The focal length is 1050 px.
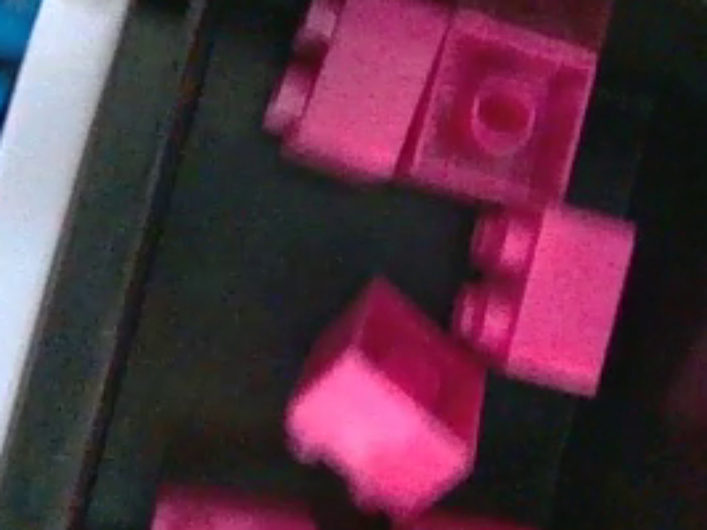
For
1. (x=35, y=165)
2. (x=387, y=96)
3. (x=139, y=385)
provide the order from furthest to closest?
(x=139, y=385) → (x=387, y=96) → (x=35, y=165)

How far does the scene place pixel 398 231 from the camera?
22.4cm

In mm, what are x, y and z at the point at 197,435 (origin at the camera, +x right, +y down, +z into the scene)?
(-32, 35, 218)

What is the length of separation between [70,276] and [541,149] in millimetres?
104

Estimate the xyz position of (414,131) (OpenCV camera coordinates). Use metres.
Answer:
(0.012, -0.026, 0.202)

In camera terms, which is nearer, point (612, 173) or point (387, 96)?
point (387, 96)

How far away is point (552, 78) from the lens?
0.684 ft

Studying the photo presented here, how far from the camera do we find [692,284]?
19.8 centimetres

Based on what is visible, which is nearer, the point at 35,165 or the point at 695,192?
the point at 35,165

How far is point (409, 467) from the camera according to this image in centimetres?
19.4

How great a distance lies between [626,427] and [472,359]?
3.5cm

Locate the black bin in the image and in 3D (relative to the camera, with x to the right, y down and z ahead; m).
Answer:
(107,311), at (-0.033, 0.006, 0.142)

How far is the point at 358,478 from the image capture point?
0.647ft

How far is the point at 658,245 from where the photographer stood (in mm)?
215

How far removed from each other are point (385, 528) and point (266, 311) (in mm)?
52

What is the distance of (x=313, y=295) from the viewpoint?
0.729ft

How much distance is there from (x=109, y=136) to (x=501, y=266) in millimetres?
89

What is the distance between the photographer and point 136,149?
142mm
